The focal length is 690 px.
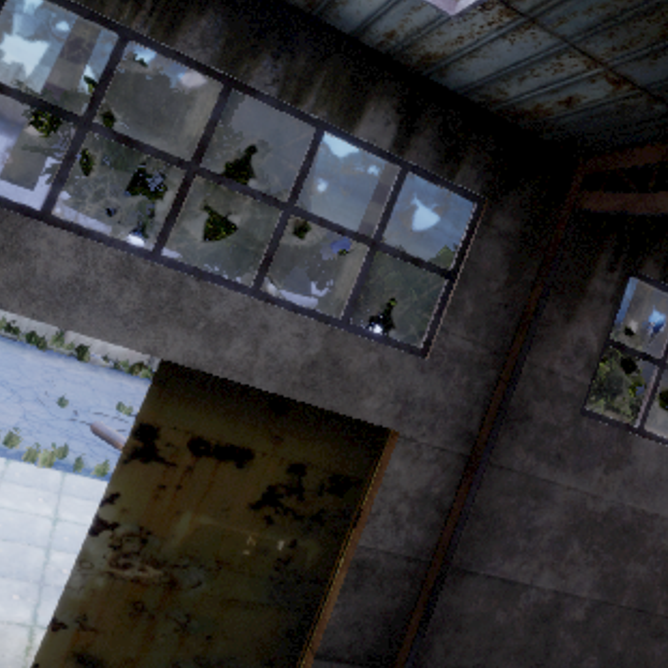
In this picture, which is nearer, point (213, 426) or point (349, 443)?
point (213, 426)

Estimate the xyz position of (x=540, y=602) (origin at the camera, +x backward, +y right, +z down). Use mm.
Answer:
(-9547, 2780, 3456)

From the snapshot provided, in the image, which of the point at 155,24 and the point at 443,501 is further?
the point at 443,501

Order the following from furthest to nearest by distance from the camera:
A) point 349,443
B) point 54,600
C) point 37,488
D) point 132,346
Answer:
point 37,488
point 54,600
point 349,443
point 132,346

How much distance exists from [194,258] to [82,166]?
651cm

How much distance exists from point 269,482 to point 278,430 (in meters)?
0.59

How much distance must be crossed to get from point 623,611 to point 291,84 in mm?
8435

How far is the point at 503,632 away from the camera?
31.0ft

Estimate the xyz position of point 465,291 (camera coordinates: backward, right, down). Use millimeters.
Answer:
(-8321, 1631, -561)

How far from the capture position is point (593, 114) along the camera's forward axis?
276 inches

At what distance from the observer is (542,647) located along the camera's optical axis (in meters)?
9.69

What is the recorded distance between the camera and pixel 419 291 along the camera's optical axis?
28588 millimetres

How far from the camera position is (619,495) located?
9.62 metres

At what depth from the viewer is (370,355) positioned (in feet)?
26.7

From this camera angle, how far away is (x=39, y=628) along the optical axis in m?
9.78

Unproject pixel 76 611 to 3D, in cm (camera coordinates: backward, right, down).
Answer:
(-802, -260, 276)

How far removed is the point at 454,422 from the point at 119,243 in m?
4.42

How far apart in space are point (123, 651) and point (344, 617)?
2.40 metres

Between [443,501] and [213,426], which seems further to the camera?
[443,501]

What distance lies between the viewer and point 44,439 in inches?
616

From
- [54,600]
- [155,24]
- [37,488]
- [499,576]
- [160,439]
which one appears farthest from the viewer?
[37,488]

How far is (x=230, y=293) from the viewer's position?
7533 mm

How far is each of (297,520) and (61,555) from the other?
4887 millimetres
